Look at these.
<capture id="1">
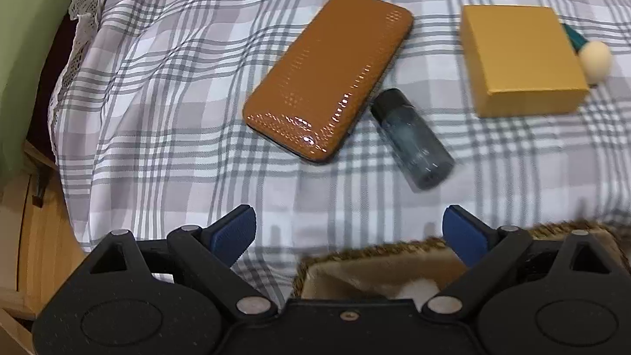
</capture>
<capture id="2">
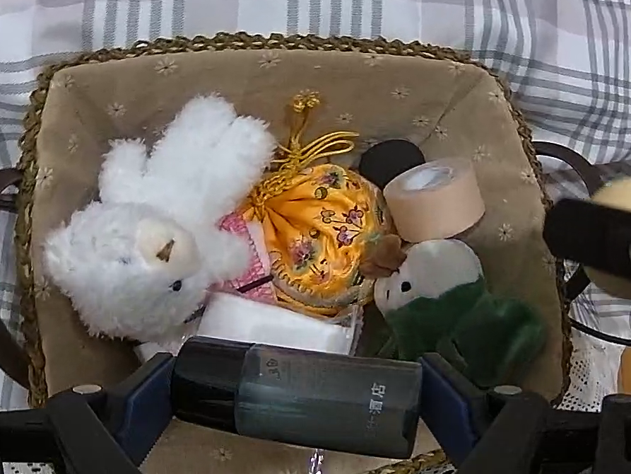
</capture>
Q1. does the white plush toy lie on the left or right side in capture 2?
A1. Left.

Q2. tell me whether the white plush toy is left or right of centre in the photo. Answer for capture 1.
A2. Right.

